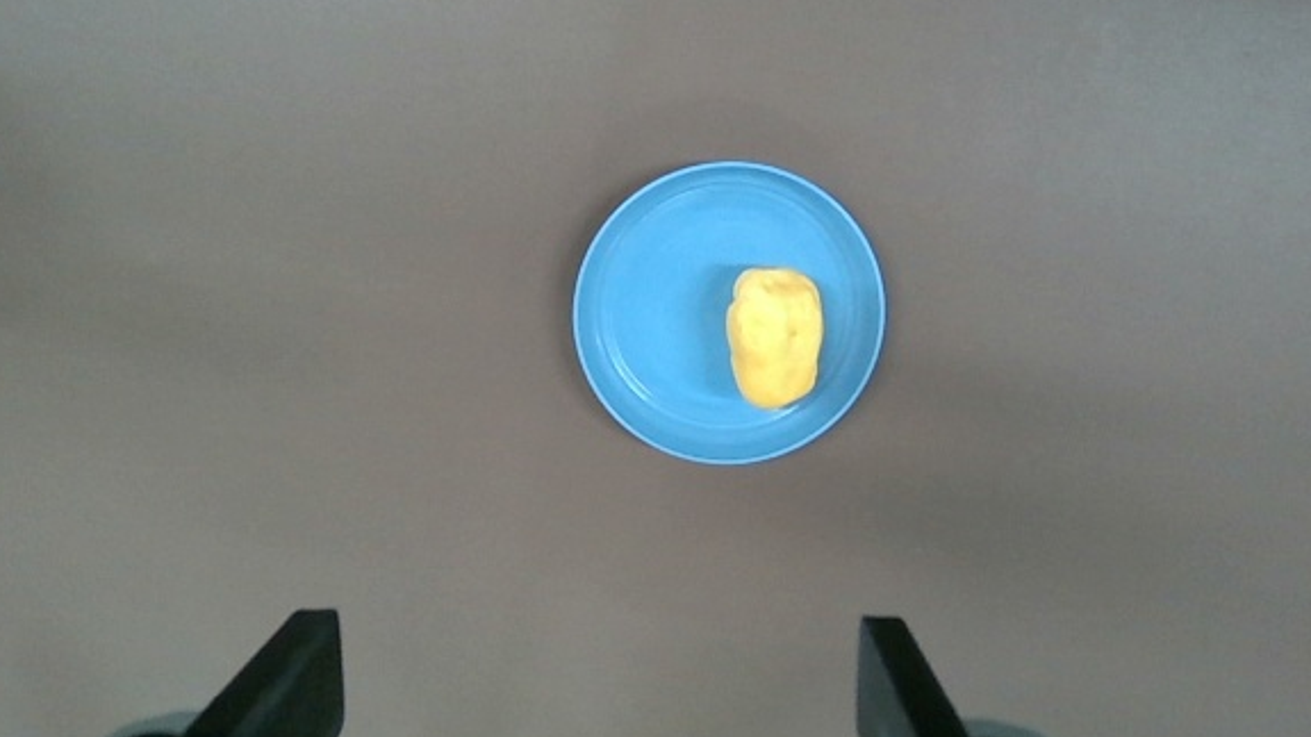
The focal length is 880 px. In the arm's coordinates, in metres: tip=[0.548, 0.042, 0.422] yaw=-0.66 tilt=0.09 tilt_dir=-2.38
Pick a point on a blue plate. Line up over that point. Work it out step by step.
Blue plate: pixel (663, 265)
Going straight down, the gripper lands at: (651, 275)
Error right in the picture ≈ 0.008 m
Error up in the picture ≈ 0.006 m
Picture right, in the arm's axes = (cos(yaw), sin(yaw)) = (cos(-0.66), sin(-0.66)) = (0.790, -0.613)
Picture up, in the arm's axes = (-sin(yaw), cos(yaw)) = (0.613, 0.790)
Move = error right * picture right + error up * picture up = 0.008 * (0.790, -0.613) + 0.006 * (0.613, 0.790) = (0.010, 0.000) m
Target = tip + move = (0.548, 0.042) + (0.010, 0.000) = (0.558, 0.042) m
Length of the move = sqrt(0.010^2 + 0.000^2) = 0.010 m
Already lined up (within 0.02 m)? 0.010 < 0.02, so yes
